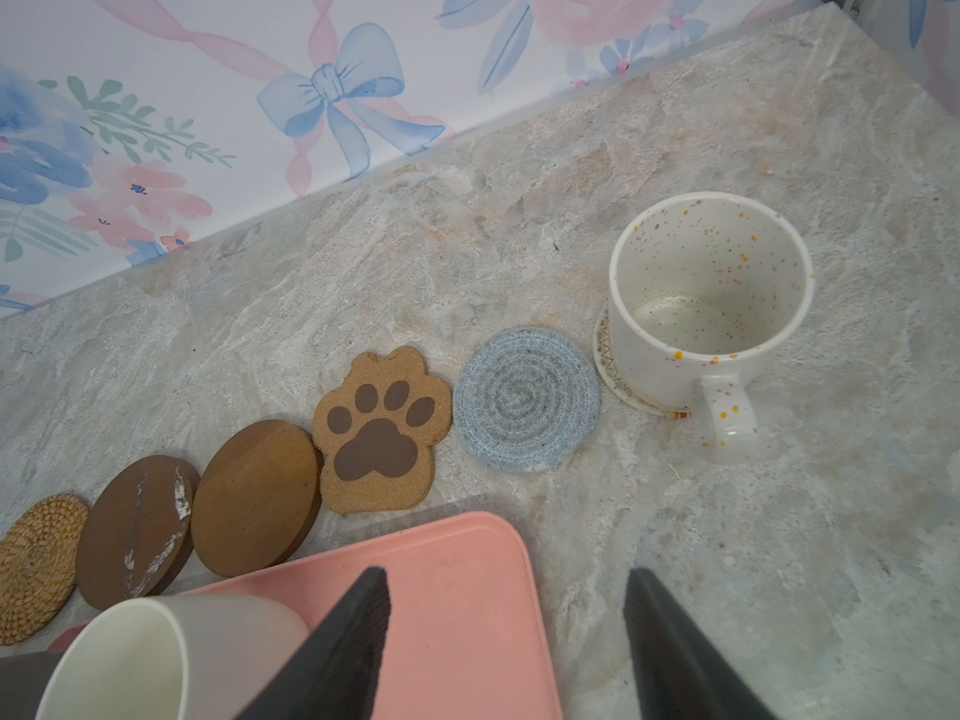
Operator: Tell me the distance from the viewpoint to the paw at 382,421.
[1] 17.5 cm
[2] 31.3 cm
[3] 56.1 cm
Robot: [2]
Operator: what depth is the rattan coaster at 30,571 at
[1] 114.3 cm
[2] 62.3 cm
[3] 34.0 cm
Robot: [3]
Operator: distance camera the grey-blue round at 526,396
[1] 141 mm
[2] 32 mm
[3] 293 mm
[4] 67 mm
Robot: [3]
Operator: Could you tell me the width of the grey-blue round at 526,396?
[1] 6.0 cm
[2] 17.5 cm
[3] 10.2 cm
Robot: [3]
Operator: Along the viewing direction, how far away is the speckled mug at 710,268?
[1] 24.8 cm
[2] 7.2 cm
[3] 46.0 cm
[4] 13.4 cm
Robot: [1]
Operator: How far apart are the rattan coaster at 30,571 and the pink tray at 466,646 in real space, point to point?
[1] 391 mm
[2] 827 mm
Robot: [1]
